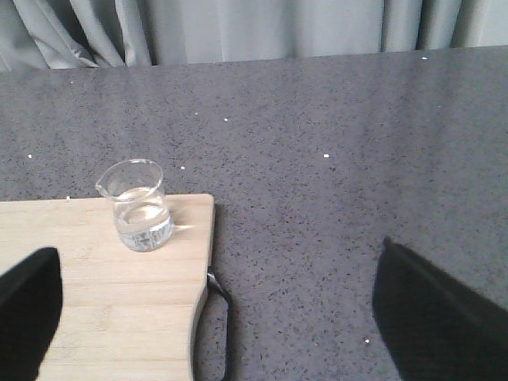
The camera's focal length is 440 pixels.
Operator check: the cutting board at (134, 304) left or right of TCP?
left
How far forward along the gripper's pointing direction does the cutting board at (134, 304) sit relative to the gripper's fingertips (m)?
approximately 0.160 m
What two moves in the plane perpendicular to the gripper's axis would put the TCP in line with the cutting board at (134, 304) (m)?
left: 0.064 m, down: 0.138 m
